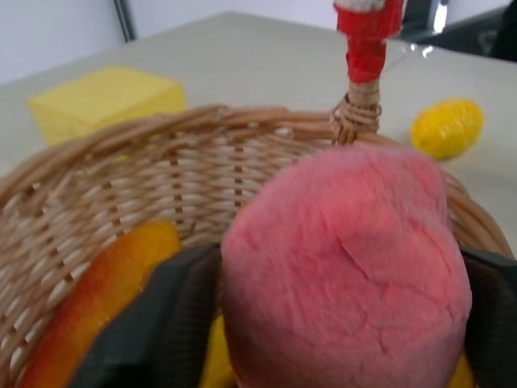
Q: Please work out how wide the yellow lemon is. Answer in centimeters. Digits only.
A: 6.7
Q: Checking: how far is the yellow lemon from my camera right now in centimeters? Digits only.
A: 34.5
